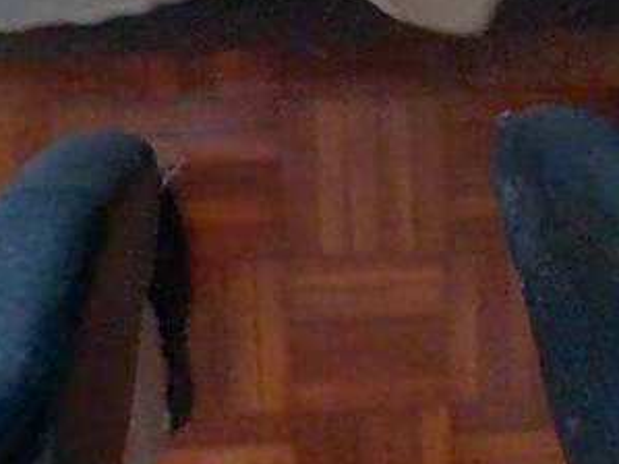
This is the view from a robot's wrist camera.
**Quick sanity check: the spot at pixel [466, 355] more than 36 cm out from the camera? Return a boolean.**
True

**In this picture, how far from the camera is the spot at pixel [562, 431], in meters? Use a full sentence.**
Along the camera's viewing axis, the spot at pixel [562, 431] is 0.087 m out.

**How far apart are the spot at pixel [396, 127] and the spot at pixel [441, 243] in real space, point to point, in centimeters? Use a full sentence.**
The actual distance between the spot at pixel [396, 127] and the spot at pixel [441, 243] is close to 11.4 cm.

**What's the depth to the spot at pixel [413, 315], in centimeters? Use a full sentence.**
Seen from the camera, the spot at pixel [413, 315] lies at a depth of 77.6 cm.

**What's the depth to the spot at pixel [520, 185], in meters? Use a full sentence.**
Seen from the camera, the spot at pixel [520, 185] lies at a depth of 0.094 m.

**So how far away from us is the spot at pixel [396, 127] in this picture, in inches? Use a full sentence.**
Looking through the camera, the spot at pixel [396, 127] is about 29.2 in away.

